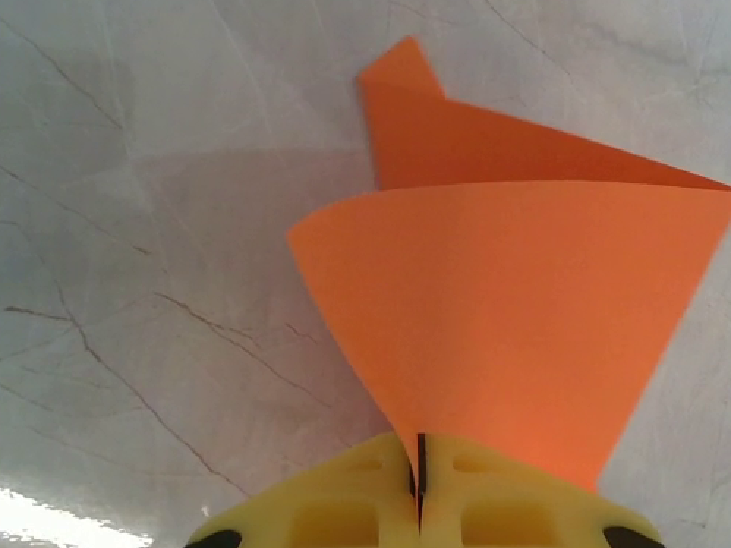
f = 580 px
Q: Estimate the straight-line distance from the gripper tips to the paper at (513, 323).
[A] 0.064 m [B] 0.137 m [C] 0.626 m [D] 0.293 m
A: [A]
